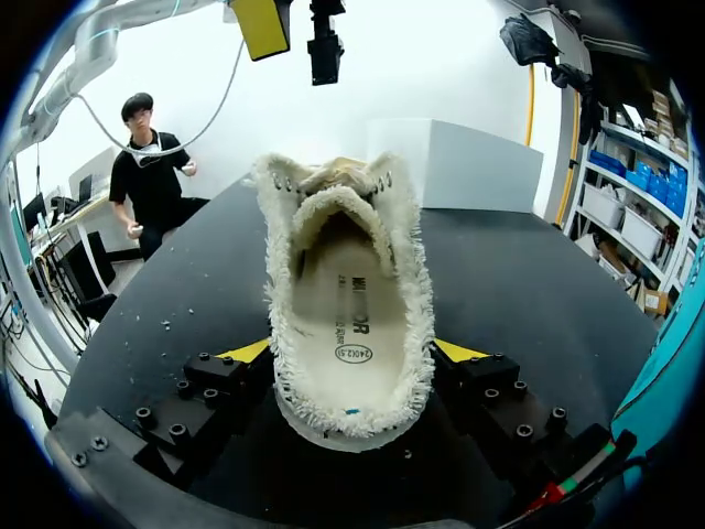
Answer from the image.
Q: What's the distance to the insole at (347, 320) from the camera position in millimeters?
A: 120 mm.
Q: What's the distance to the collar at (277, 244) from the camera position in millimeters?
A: 104 mm.
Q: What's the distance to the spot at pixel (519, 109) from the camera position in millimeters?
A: 1141 mm.
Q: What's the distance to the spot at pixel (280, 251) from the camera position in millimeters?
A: 103 mm.
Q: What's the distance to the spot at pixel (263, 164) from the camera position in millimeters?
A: 110 mm.
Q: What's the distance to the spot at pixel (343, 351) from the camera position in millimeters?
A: 103 mm.
